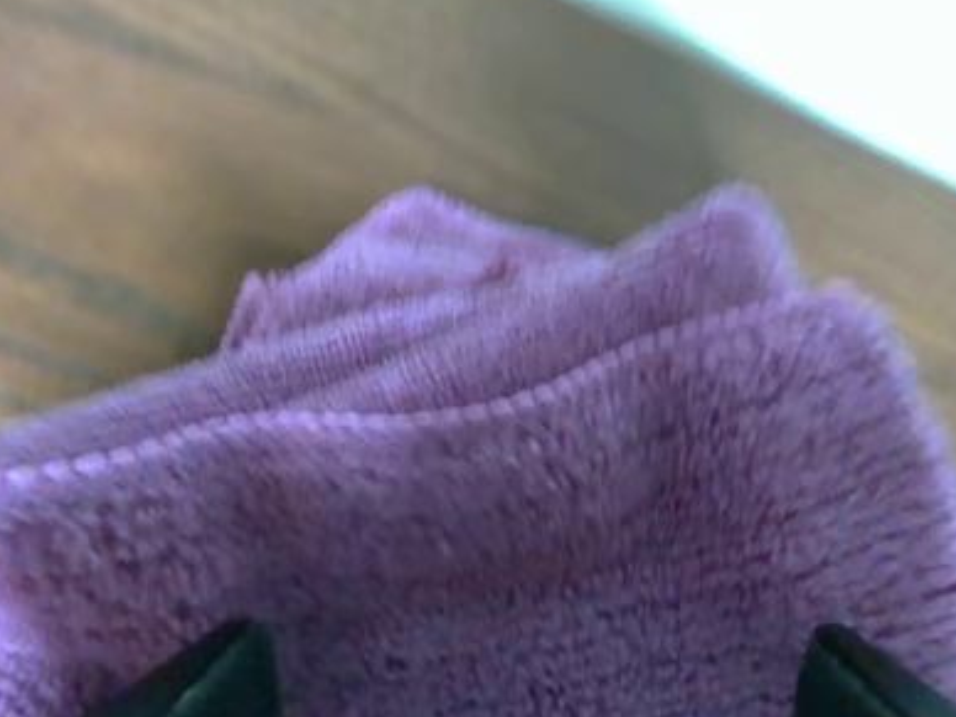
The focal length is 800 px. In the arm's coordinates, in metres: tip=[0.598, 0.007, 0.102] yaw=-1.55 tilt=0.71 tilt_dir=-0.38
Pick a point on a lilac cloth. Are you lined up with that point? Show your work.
Lilac cloth: at (540, 464)
Going straight down, the gripper lands at: (454, 628)
Error right in the picture ≈ 0.010 m
Error up in the picture ≈ 0.025 m
Picture right, in the arm's axes = (cos(yaw), sin(yaw)) = (cos(-1.55), sin(-1.55)) = (0.021, -1.000)
Picture up, in the arm's axes = (-sin(yaw), cos(yaw)) = (1.000, 0.021)
Move = error right * picture right + error up * picture up = 0.010 * (0.021, -1.000) + 0.025 * (1.000, 0.021) = (0.025, -0.009) m
New position = tip + move = (0.598, 0.007) + (0.025, -0.009) = (0.623, -0.002) m
Length of the move = sqrt(0.025^2 + (-0.009)^2) = 0.027 m
Lined up (within 0.02 m)? 0.027 >= 0.02, so no
